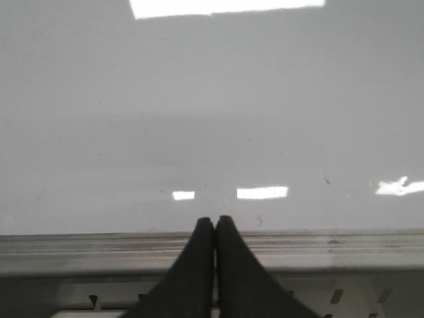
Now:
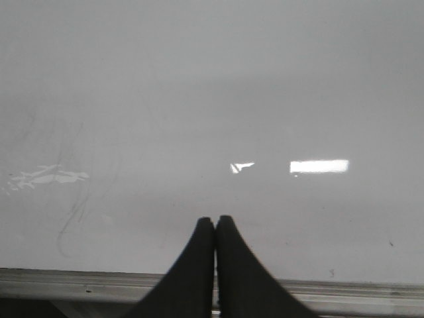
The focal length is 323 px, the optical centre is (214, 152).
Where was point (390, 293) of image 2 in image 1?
[328, 242]
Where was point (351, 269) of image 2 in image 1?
[282, 214]
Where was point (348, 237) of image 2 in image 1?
[278, 175]
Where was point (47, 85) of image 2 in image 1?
out of view
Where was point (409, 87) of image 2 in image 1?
[343, 1]
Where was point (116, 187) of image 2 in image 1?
out of view
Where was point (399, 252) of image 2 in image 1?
[336, 191]
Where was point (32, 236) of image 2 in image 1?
out of view
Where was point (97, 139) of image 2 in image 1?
out of view
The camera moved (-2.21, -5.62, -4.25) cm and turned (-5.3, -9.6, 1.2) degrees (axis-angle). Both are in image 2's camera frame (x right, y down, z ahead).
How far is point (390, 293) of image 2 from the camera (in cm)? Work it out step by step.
In image 1: (328, 242)
Lens distortion: small
Corrected for the turn = (328, 242) rotated by (5.3, 9.6, -1.2) degrees = (392, 213)
Parallax in y = 213 - 293 = -80 px
Pixels from centre = 213 - 152 = 61 px
Depth = (focal length * move down - pixels from centre * move ahead) / parallax = (323 * (-5.62) - 61 * (-4.25)) / (-80) = (-1815.26 - (-259.25)) / (-80) = -1556.01 / (-80) = 19.5 cm
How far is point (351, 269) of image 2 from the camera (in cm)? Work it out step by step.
In image 1: (282, 214)
Lens distortion: small
Corrected for the turn = (282, 214) rotated by (5.3, 9.6, -1.2) degrees = (341, 184)
Parallax in y = 184 - 269 = -85 px
Pixels from centre = 184 - 152 = 32 px
Depth = (focal length * move down - pixels from centre * move ahead) / parallax = (323 * (-5.62) - 32 * (-4.25)) / (-85) = (-1815.26 - (-136)) / (-85) = -1679.26 / (-85) = 19.8 cm
